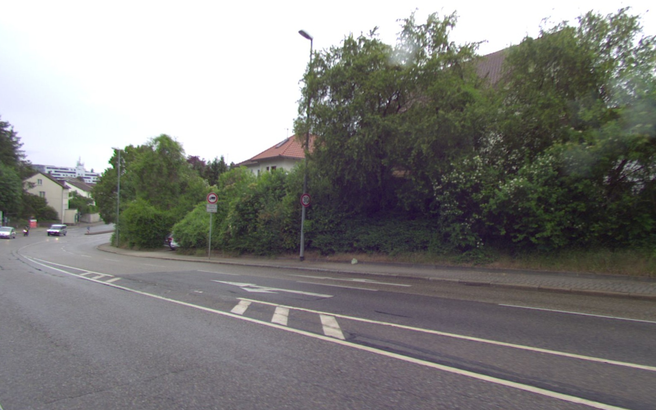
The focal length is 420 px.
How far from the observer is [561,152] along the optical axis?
12.2m

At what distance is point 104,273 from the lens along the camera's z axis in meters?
16.0

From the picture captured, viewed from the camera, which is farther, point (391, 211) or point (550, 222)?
point (391, 211)

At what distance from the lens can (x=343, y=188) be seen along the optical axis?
1825 cm

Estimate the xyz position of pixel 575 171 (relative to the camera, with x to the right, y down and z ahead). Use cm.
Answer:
(715, -95, 1201)

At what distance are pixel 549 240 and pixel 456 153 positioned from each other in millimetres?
4014

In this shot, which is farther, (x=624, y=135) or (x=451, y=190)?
(x=451, y=190)

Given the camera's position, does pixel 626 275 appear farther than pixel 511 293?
Yes

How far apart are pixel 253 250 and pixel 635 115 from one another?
17415mm

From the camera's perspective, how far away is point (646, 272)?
10.9 m

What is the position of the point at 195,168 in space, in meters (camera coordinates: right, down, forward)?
(-15.98, -4.27, 51.74)

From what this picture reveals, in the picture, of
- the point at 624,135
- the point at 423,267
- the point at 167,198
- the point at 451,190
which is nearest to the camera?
the point at 624,135

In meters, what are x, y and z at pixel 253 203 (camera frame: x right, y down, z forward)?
(-3.90, -0.07, 22.28)

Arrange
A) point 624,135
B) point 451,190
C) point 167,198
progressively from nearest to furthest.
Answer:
point 624,135
point 451,190
point 167,198

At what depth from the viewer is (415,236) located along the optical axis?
654 inches

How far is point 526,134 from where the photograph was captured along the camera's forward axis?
1387cm

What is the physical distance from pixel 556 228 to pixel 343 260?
858 centimetres

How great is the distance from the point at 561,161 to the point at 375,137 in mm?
6029

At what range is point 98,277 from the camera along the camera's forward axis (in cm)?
1405

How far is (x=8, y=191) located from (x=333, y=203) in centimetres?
7665

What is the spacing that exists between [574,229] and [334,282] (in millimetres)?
8075

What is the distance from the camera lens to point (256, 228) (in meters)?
22.8

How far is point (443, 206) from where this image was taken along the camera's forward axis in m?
14.5
